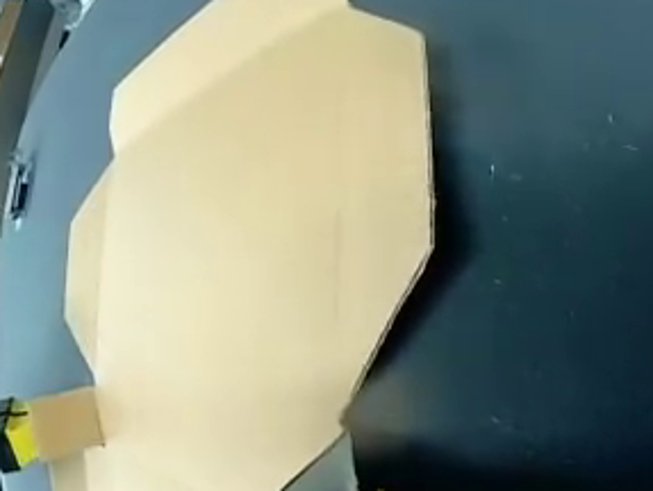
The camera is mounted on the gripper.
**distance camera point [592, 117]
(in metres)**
~0.093 m

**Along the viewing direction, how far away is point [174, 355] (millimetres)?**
~195 mm

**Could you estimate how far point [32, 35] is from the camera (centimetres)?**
~172.0 cm

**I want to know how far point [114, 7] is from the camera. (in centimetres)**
~38.2 cm

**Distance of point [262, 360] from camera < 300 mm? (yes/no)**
yes

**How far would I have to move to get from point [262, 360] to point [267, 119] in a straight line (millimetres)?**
~86 mm

